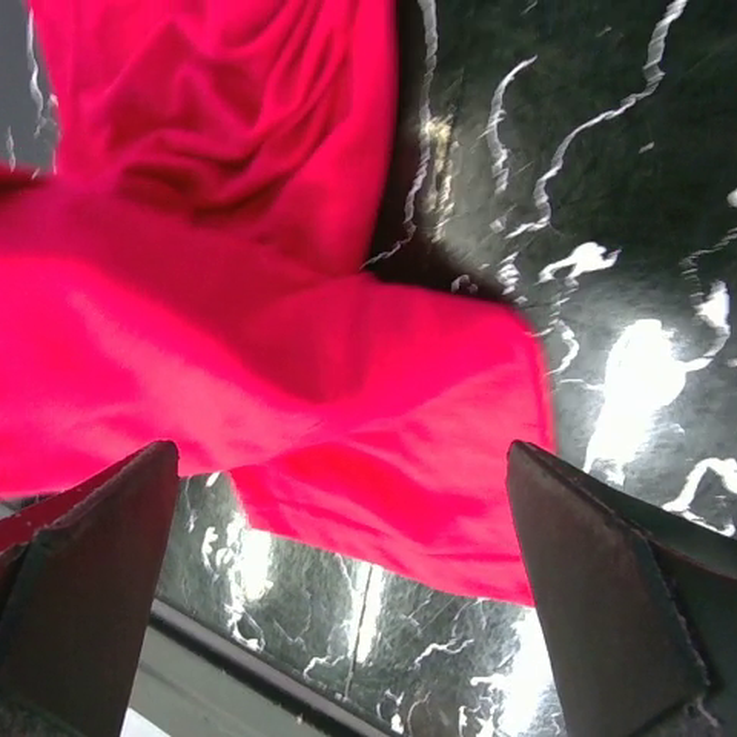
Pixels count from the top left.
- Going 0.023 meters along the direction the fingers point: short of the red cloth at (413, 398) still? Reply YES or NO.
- YES
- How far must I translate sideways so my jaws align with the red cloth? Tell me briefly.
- Maybe 0.026 meters to the right.
